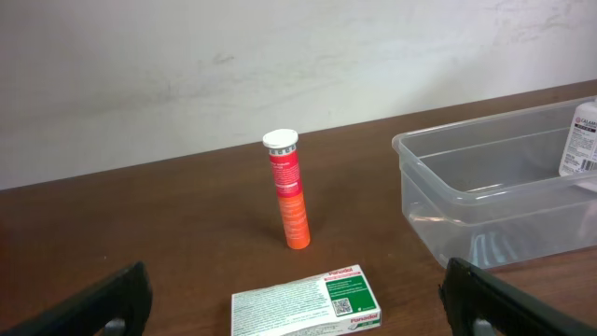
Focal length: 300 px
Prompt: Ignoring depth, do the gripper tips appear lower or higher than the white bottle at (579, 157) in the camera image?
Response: lower

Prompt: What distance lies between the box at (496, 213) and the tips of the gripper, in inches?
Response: ~8.6 inches

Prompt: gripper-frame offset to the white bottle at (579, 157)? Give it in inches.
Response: 13.2 inches to the right, 2.9 inches down and 10.1 inches forward

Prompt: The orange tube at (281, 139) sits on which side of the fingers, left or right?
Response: left

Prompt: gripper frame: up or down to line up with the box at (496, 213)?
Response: down

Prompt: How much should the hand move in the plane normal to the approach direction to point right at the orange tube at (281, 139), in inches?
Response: 0.7 inches to the left and 1.1 inches down

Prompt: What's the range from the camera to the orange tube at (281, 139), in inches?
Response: ~11.2 inches

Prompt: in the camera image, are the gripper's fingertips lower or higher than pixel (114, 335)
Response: higher

